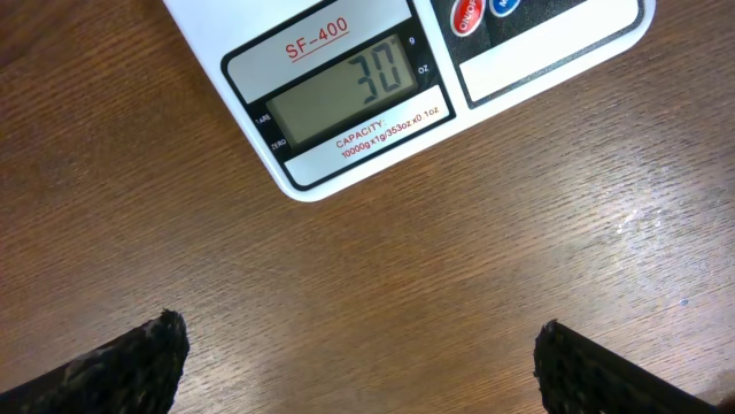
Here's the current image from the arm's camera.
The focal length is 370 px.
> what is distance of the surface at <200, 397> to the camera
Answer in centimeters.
20.0 cm
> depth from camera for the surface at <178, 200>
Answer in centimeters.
16.5 cm
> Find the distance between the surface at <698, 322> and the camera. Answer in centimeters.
19.5 cm
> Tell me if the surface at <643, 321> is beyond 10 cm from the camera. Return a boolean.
true
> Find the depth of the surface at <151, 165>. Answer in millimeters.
159 mm
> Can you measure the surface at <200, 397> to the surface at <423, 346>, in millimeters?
123 mm
